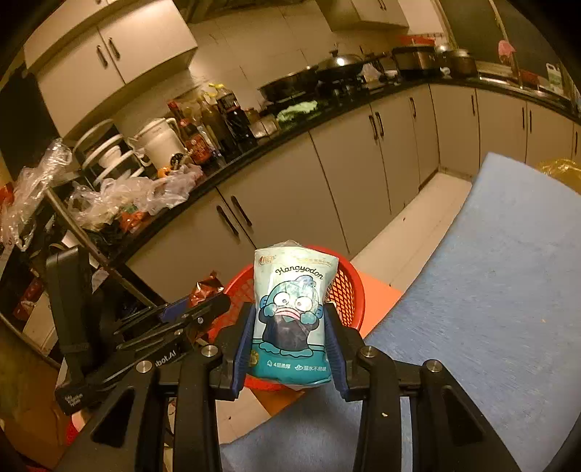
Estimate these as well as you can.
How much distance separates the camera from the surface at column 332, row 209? around 37.5 inches
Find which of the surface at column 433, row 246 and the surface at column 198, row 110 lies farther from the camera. the surface at column 433, row 246
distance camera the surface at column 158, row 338 around 5.2 inches
